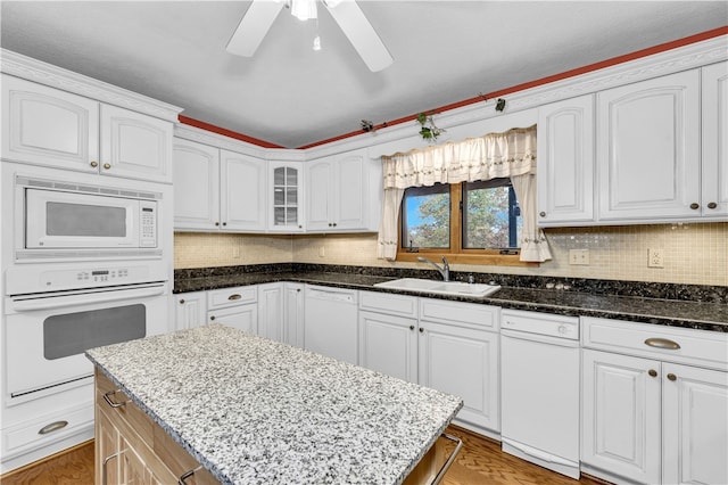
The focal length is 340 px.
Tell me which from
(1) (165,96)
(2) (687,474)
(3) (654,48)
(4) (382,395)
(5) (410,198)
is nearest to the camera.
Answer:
(4) (382,395)

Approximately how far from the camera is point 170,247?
2.42 meters

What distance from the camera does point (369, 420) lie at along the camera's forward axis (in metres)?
0.71

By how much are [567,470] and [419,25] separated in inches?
97.7

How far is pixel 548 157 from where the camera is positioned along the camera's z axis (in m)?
2.11

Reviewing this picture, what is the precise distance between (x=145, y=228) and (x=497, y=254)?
8.39 ft

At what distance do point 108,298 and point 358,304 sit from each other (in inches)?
65.6

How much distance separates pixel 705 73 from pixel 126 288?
11.4 feet

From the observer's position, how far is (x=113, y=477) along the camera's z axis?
3.58 feet

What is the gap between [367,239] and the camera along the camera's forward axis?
3395mm

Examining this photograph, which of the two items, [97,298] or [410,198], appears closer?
[97,298]

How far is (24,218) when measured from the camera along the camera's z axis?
5.91 ft

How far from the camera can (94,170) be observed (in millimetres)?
2053

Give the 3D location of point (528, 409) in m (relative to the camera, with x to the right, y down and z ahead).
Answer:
(0.93, 0.94, 1.89)

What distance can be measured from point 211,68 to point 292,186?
4.79 feet

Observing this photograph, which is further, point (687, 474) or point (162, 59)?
point (162, 59)

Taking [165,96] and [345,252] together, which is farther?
[345,252]

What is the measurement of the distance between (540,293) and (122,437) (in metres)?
2.27

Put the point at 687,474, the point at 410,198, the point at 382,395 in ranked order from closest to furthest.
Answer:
1. the point at 382,395
2. the point at 687,474
3. the point at 410,198

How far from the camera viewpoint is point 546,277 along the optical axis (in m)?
2.36

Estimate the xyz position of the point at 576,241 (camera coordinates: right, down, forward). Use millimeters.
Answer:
(1429, -4, 2262)

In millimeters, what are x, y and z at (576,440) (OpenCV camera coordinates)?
(1103, 1026, 1746)

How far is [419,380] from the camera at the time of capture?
7.66 ft
